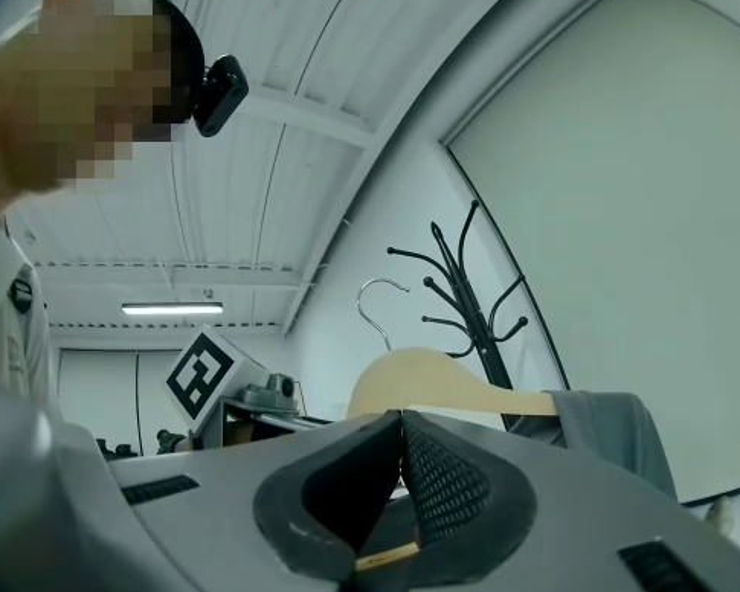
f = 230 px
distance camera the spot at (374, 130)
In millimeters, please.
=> 1320 mm from the camera.
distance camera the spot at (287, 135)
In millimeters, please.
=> 1399 mm from the camera.
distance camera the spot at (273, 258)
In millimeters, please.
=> 2668 mm from the camera.
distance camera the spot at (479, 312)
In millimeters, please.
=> 564 mm from the camera.
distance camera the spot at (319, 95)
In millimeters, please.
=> 1193 mm from the camera.
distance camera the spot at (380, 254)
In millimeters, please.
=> 1637 mm from the camera.
